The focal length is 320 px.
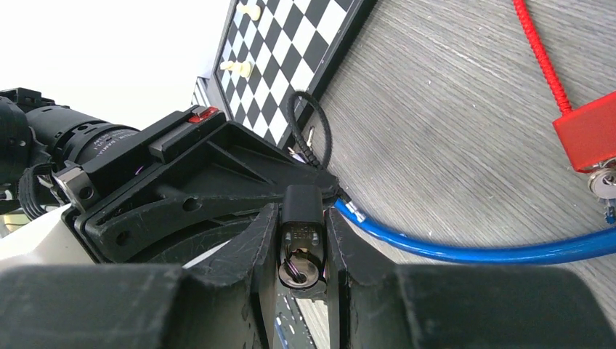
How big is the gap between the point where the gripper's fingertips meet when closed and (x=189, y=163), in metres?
0.07

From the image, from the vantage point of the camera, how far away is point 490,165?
0.21 meters

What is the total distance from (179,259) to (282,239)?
0.242ft

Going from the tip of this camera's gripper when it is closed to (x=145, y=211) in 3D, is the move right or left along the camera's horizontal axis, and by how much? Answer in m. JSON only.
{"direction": "left", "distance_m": 0.072}

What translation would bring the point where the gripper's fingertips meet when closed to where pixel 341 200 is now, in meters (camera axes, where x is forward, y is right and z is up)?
(0.179, 0.036, -0.009)

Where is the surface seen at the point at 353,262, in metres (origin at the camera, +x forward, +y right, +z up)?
(0.080, 0.011, -0.022)

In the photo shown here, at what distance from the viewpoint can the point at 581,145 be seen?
160 millimetres

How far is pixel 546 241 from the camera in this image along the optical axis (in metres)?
0.19

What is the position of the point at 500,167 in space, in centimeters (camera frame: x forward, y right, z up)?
(20.9, 12.8, 0.5)

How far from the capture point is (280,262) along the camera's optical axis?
124 millimetres

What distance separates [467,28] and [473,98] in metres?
0.05

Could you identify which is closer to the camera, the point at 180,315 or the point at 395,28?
the point at 180,315

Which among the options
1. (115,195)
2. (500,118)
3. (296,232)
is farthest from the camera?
(500,118)

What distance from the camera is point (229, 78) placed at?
1.835ft

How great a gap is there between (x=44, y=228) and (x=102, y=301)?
0.452 ft

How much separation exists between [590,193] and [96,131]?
0.29 metres

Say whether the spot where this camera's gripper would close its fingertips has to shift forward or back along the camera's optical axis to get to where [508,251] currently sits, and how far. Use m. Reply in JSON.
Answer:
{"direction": "forward", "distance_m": 0.048}

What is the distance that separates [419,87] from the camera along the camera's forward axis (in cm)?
26.2

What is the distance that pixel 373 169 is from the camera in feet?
0.99

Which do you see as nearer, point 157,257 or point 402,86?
point 157,257

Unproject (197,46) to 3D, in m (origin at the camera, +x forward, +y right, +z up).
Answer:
(0.734, -0.265, 0.302)

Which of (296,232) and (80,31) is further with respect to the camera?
(80,31)

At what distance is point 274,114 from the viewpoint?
0.42 meters

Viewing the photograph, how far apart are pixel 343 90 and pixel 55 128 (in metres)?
0.25

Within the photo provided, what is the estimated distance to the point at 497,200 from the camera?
0.690 ft

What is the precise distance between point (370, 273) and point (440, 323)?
40 millimetres

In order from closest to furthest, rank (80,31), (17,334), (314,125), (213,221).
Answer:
(17,334)
(213,221)
(314,125)
(80,31)
